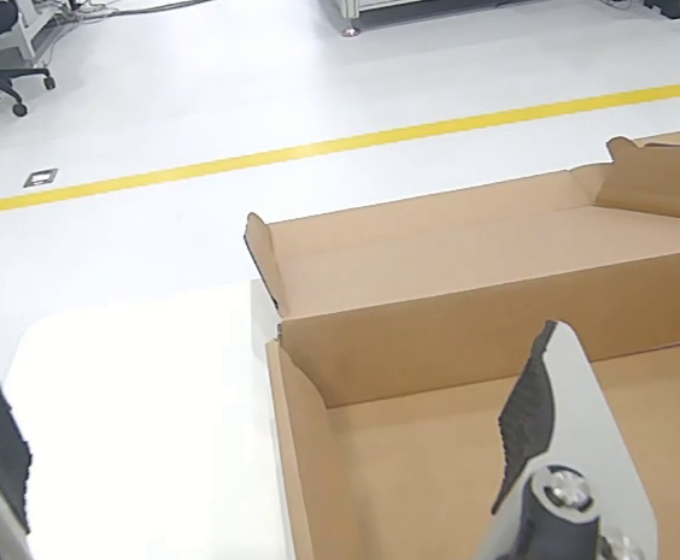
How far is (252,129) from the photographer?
7.549ft

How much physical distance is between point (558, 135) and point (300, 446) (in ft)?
6.58

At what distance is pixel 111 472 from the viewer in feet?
1.14

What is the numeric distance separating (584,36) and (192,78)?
5.850ft

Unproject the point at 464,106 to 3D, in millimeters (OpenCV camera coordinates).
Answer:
(462, -651, 2278)

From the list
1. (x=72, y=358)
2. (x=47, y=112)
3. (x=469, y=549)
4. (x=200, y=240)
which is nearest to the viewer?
(x=469, y=549)

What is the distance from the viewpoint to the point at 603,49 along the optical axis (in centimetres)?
258.8

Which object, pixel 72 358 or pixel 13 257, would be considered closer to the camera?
pixel 72 358

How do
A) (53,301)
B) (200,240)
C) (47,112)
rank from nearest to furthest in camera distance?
1. (53,301)
2. (200,240)
3. (47,112)

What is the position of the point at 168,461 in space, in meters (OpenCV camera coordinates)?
(-0.109, 0.117, 0.353)

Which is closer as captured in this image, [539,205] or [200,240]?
[539,205]

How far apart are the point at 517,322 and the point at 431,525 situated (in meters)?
0.14

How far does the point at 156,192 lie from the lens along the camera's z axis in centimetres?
199.0

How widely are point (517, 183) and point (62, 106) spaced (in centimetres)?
275.3

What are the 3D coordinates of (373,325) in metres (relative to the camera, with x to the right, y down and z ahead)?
(0.020, 0.028, 0.360)

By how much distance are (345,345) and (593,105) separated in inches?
84.80

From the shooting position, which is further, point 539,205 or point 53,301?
point 53,301

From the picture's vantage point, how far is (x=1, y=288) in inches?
64.82

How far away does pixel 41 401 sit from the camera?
39.2 centimetres

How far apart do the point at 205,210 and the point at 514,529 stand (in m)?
1.87

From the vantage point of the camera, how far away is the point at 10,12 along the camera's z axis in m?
2.69

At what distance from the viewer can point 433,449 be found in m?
0.35

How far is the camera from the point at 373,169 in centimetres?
197.7
